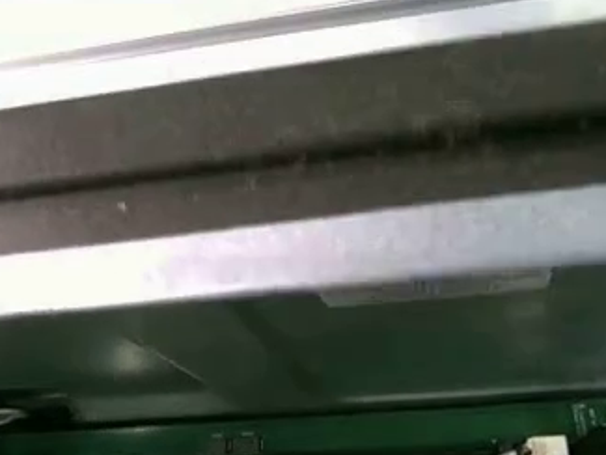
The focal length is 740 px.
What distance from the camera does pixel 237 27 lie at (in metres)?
0.26

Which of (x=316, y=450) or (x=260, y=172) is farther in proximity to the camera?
(x=316, y=450)

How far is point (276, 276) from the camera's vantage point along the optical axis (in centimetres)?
5.4

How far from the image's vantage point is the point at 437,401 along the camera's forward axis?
18.7 centimetres

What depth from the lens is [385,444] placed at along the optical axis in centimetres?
18.8

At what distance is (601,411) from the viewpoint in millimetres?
184

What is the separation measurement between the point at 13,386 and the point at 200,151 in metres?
0.13

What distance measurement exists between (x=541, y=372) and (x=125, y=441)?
108mm

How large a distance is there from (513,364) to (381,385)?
30mm

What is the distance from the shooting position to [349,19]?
0.26 metres

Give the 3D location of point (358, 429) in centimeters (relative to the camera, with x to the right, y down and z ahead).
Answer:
(1.4, 5.2, 19.0)

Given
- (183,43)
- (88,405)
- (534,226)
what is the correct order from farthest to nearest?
(183,43) > (88,405) > (534,226)

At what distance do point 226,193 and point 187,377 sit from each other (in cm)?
11.0

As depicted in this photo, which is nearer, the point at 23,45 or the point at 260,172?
the point at 260,172

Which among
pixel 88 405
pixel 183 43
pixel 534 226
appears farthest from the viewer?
pixel 183 43

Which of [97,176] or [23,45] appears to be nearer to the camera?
[97,176]

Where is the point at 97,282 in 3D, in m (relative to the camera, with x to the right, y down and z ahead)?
(-0.016, 0.004, 0.056)

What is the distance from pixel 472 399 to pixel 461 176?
14.3cm

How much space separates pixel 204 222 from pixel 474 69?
2.3 cm

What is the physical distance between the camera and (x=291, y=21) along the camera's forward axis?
0.26m

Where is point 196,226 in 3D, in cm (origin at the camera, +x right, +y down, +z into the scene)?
(-0.8, 0.0, 5.6)

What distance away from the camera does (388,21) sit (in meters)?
0.25

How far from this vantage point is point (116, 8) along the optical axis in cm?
27.2
